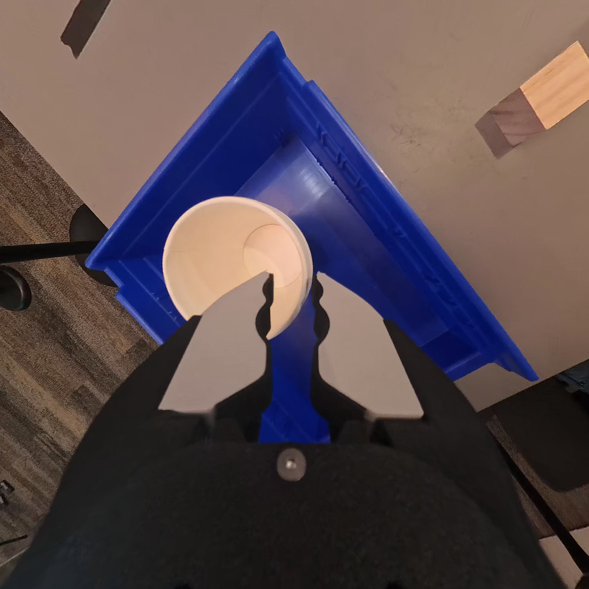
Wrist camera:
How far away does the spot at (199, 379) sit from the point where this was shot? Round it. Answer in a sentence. In camera coordinates, the spot at (199, 379) has a depth of 7 cm.
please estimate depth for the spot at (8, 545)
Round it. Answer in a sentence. From the viewpoint of this photo, the spot at (8, 545) is 206 cm away.
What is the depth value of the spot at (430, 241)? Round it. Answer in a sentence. From where the picture was taken, the spot at (430, 241) is about 16 cm away.
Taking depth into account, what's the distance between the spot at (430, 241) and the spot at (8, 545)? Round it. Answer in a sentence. The distance from the spot at (430, 241) to the spot at (8, 545) is 377 cm.
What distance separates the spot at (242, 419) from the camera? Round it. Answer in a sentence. From the lens, the spot at (242, 419) is about 7 cm away.
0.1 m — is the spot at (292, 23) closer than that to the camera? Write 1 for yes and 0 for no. 0
